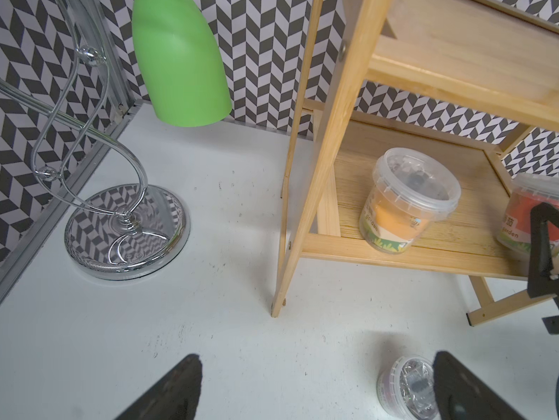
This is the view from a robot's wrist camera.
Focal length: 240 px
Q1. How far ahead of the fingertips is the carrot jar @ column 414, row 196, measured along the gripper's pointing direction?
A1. Roughly 9.6 cm ahead of the tips.

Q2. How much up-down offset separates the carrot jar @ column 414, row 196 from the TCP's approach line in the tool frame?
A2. Just 2.7 cm up.

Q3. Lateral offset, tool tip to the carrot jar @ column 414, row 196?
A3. About 7.7 cm right.

